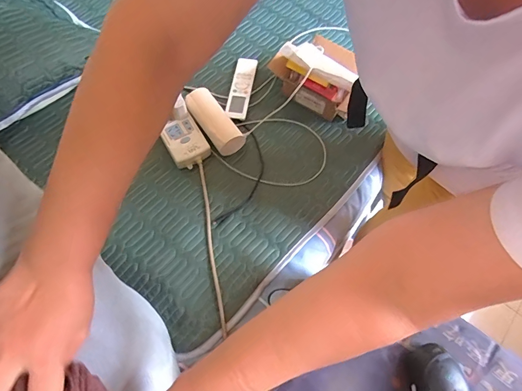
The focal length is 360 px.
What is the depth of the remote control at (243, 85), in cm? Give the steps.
Edges: (247, 58), (233, 119)
Physical size across the line of sight ~ 14.9 cm
Size in pixels = sqrt((247 - 233)**2 + (119 - 58)**2) = 63 px
Distance from the camera = focal length * physical size / size in pixels = 360 * 14.9 / 63 = 85.1 cm
